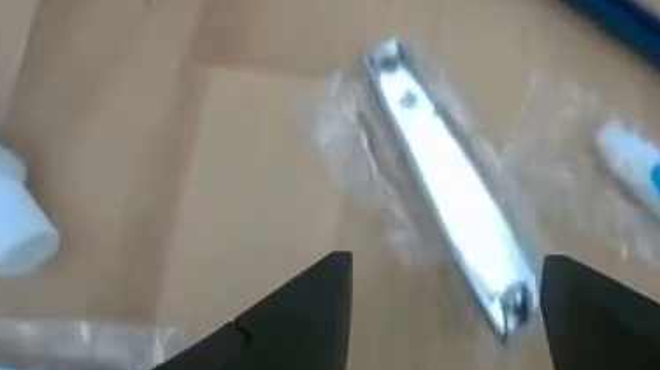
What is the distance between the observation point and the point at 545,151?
0.465 ft

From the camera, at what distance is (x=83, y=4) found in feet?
0.55

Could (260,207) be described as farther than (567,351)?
Yes

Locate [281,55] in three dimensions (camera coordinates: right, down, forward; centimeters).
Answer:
(-1.2, -3.5, 15.6)

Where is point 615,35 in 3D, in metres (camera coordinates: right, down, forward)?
(0.077, -0.041, 0.145)

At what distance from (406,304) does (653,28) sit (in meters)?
0.10

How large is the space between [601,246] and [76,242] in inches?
5.16

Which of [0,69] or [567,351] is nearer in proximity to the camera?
[567,351]

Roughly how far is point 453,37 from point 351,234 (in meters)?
0.06

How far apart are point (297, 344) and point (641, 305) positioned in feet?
0.16

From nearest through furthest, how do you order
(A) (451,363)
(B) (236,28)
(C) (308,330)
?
(C) (308,330)
(A) (451,363)
(B) (236,28)

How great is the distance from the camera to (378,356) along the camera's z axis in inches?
5.37

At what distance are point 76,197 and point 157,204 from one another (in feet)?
0.07

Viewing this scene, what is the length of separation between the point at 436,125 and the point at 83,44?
98mm

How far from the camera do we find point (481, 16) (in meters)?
0.15

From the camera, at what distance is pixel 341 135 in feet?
0.49

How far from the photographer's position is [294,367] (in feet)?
0.23

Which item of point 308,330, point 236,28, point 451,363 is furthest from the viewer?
point 236,28

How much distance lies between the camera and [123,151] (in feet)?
0.51

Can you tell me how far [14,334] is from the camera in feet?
0.49

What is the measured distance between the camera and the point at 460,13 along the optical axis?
153 millimetres

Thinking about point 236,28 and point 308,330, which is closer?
point 308,330

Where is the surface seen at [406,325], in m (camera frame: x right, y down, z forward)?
(0.019, 0.034, 0.137)
